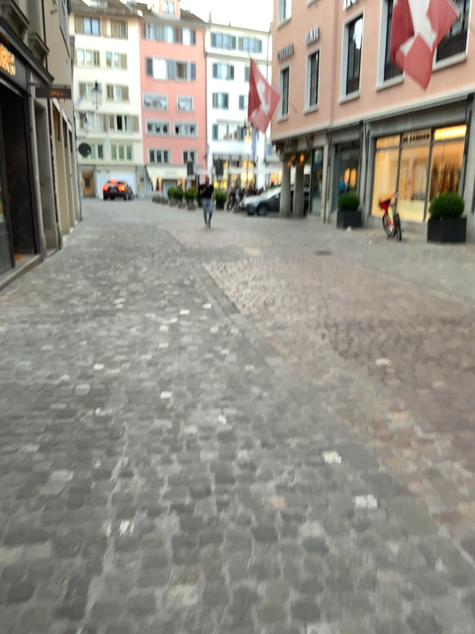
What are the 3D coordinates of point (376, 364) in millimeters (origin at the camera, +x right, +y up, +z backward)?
(1060, -410, -4020)

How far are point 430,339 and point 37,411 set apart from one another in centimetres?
323

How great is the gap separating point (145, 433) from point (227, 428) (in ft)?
1.46

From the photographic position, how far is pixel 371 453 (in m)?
2.69

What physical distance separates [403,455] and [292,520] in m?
0.81

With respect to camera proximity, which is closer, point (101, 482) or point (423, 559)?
point (423, 559)

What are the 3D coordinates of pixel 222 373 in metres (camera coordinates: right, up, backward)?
(-0.10, -0.46, -3.79)

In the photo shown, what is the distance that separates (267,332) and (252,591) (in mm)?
3251

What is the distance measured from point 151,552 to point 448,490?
4.33 ft

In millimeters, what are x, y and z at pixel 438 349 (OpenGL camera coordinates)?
(1635, -318, -4297)

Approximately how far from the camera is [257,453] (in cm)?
267

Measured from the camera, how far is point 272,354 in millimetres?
4270

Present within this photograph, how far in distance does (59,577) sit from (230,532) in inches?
24.6

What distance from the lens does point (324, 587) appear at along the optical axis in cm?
176

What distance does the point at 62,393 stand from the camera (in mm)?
3350

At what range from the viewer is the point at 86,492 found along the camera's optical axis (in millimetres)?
2273

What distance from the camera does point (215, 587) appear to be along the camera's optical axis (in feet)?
5.73

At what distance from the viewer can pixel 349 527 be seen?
6.88 ft

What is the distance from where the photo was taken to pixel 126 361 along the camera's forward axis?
3988 mm
